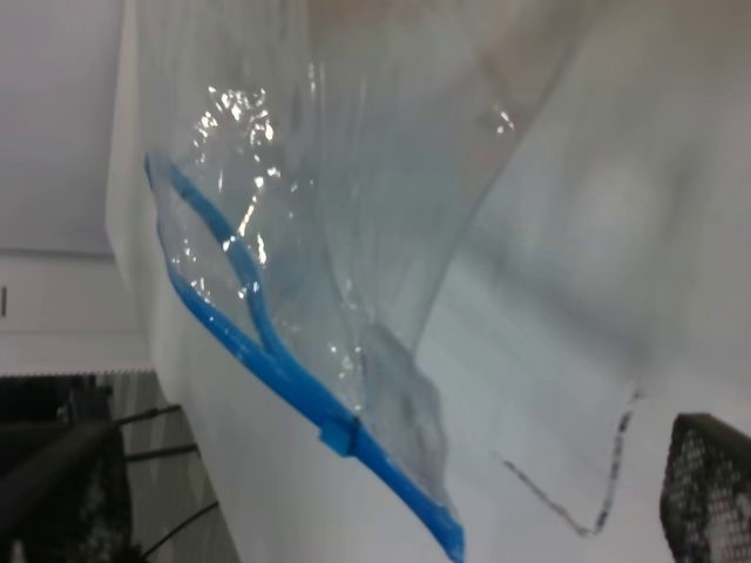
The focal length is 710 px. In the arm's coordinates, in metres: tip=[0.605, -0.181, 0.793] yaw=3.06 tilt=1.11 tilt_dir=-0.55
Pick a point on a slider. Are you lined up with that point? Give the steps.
Slider: at (338, 438)
Where the gripper would land if lowered straight down: (640, 428)
Gap right in the image: about -0.055 m
Gap up in the image: about -0.007 m
Image right, in the arm's axes = (cos(yaw), sin(yaw)) = (cos(3.06), sin(3.06)) = (-0.997, 0.082)
Image up, in the arm's axes = (-sin(yaw), cos(yaw)) = (-0.082, -0.997)
Move = gap right * image right + gap up * image up = -0.055 * (-0.997, 0.082) + (-0.007) * (-0.082, -0.997) = (0.055, 0.002) m
New position = tip + move = (0.605, -0.181) + (0.055, 0.002) = (0.660, -0.179) m
Distance to move = sqrt(0.055^2 + 0.002^2) = 0.055 m
Lined up (within 0.02 m)? 0.055 >= 0.02, so no
